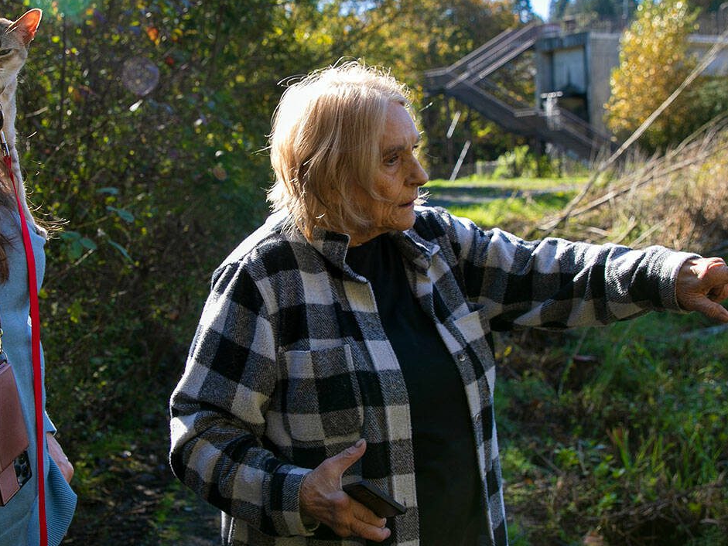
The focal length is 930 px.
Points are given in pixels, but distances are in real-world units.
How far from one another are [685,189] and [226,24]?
509 cm

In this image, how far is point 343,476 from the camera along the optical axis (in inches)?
73.4

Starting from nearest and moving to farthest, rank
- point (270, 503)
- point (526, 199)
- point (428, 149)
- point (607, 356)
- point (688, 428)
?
point (270, 503) < point (688, 428) < point (607, 356) < point (526, 199) < point (428, 149)

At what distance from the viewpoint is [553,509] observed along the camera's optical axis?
4899 mm

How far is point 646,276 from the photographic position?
2158 mm

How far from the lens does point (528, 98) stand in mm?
33662

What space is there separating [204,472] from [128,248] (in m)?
3.05

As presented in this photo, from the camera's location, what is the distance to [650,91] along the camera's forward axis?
76.6 ft

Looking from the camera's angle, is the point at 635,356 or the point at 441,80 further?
the point at 441,80

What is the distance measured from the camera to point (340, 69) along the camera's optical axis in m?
2.13

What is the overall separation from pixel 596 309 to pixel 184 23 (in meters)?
4.08

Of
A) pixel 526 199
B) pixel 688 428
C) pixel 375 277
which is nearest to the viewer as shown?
pixel 375 277

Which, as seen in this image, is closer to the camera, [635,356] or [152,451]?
[152,451]

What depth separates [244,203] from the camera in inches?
249

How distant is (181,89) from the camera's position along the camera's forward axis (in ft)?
18.0

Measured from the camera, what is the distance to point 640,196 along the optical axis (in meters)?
9.09

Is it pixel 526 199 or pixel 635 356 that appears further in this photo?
pixel 526 199

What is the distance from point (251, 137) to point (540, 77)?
27.3 m

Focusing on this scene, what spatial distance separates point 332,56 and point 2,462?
7.63 meters

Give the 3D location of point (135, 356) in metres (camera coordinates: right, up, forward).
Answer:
(-1.41, -0.52, 5.65)

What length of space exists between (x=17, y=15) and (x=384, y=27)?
6.57m

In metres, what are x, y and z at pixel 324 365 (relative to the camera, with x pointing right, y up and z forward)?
(-0.08, -0.19, 1.91)

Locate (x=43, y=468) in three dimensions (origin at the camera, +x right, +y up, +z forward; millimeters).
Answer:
(-627, -382, 1782)
